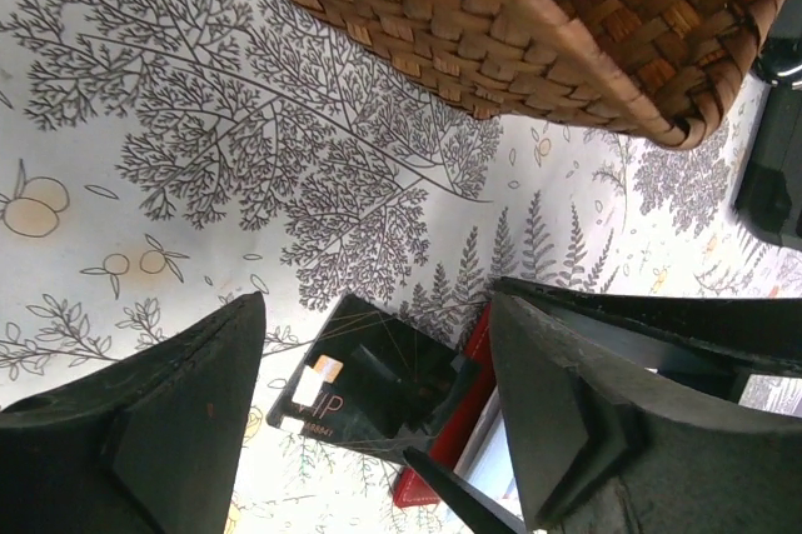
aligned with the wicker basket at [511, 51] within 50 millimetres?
No.
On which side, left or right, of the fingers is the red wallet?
Right.
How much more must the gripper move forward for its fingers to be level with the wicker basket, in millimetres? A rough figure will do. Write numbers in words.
Nineteen millimetres.
